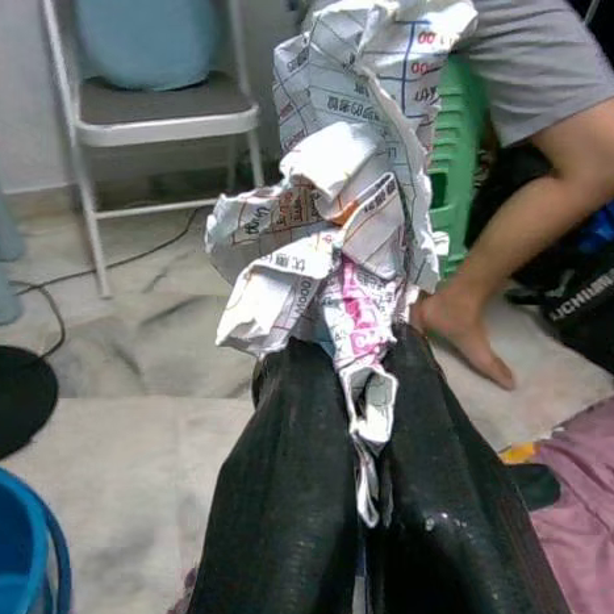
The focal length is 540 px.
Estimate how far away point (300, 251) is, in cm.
7.8
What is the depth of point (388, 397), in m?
0.067
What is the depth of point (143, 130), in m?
1.007
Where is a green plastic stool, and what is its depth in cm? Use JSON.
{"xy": [451, 145], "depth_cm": 96.5}
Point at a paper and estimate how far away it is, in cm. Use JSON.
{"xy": [329, 250], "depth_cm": 7.9}
